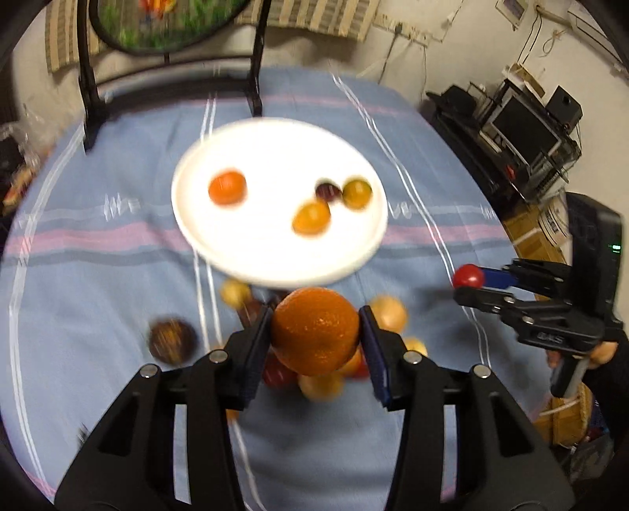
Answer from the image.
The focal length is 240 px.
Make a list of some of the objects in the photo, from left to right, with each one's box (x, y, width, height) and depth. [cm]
dark purple fruit: [148, 318, 49, 48]; 16.5 cm
white plate: [171, 118, 217, 171]; 31.8 cm
yellow orange fruit: [219, 279, 33, 31]; 20.4 cm
dark purple fruit: [237, 298, 27, 30]; 18.2 cm
yellow orange fruit: [292, 199, 39, 36]; 24.4 cm
yellow orange fruit: [298, 373, 46, 29]; 17.1 cm
dark purple fruit: [315, 181, 27, 21]; 28.1 cm
yellow orange fruit: [368, 295, 40, 38]; 21.8 cm
yellow orange fruit: [403, 337, 25, 20]; 21.0 cm

